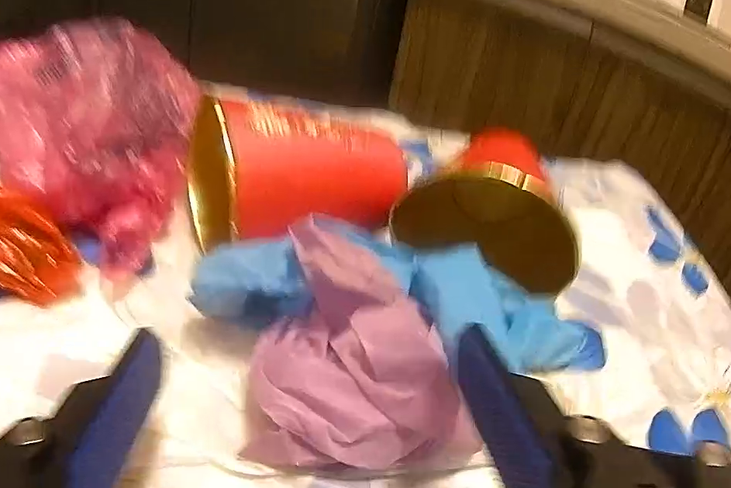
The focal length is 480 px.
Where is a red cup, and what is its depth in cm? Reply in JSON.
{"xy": [263, 164], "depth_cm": 17.4}
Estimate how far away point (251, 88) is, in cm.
86.9
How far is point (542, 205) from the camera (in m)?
0.164
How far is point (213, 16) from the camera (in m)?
0.840
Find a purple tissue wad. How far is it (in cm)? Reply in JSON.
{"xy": [354, 385], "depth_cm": 12.6}
